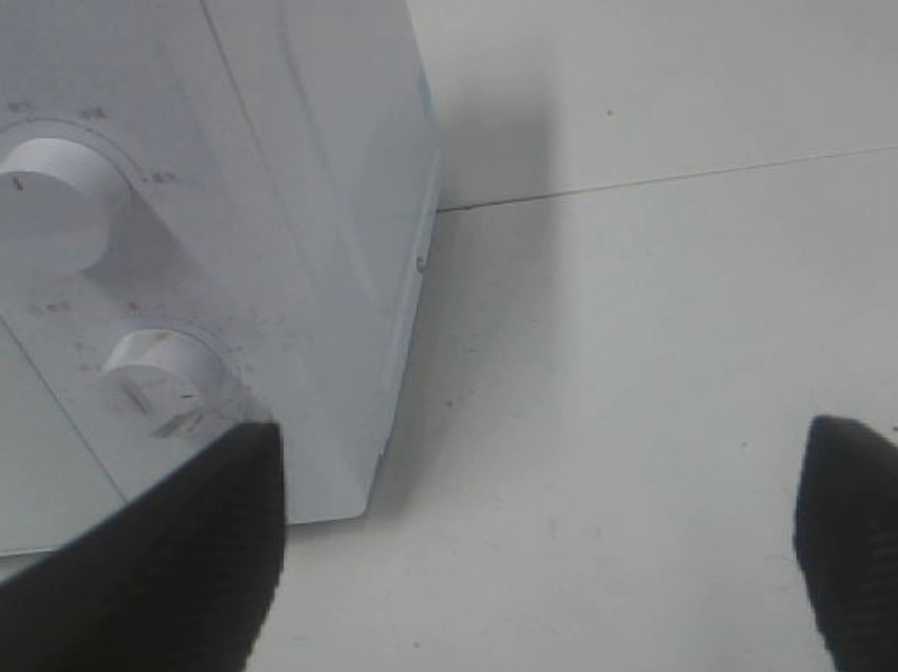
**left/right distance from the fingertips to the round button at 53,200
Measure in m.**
0.134 metres to the left

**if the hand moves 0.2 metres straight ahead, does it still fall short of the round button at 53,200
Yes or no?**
No

